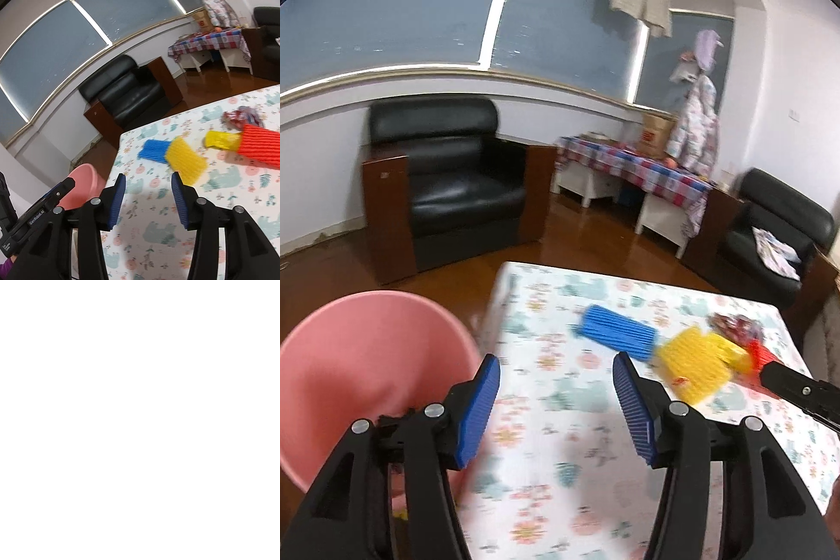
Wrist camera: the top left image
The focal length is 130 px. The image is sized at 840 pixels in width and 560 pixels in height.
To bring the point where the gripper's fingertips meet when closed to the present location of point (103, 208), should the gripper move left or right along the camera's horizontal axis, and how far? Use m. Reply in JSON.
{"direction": "left", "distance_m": 0.033}

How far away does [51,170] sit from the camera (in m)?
1.35

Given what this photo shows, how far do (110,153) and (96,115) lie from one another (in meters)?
0.55

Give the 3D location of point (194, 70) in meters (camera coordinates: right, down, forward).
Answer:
(0.877, -1.144, 1.823)

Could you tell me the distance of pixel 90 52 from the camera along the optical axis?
4.642ft

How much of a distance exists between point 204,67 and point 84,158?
235.9 cm

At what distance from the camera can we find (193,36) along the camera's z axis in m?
1.36

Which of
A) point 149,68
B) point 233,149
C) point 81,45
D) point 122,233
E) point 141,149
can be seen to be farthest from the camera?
point 81,45

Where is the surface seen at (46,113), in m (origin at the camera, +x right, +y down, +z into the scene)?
(-1.297, -0.372, 1.482)

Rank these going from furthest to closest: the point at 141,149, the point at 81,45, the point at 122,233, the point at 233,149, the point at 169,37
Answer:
1. the point at 169,37
2. the point at 81,45
3. the point at 141,149
4. the point at 122,233
5. the point at 233,149

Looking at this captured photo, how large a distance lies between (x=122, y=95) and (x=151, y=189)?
1.42 meters

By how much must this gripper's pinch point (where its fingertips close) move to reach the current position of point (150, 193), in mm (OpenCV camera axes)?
(11, 63, 109)

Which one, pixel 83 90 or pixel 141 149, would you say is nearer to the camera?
pixel 141 149

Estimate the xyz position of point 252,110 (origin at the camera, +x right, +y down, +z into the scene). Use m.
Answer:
(0.200, -0.055, 0.169)

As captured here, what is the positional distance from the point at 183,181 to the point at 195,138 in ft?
0.34

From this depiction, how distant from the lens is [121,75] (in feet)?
4.96

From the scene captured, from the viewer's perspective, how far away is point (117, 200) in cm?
8.8

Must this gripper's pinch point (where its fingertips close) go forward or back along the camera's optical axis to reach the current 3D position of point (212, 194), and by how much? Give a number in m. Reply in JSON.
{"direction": "forward", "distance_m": 0.038}

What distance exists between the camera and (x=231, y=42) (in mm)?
837

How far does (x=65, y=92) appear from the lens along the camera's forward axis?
148.7cm

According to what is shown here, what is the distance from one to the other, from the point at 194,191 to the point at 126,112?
113.3cm

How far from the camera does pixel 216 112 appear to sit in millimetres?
266

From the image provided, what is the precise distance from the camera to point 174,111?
4.284 ft

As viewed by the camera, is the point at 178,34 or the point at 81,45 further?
the point at 178,34

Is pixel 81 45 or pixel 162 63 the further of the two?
pixel 81 45

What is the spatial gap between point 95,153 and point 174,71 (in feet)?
5.93

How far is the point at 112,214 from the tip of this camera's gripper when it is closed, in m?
0.06
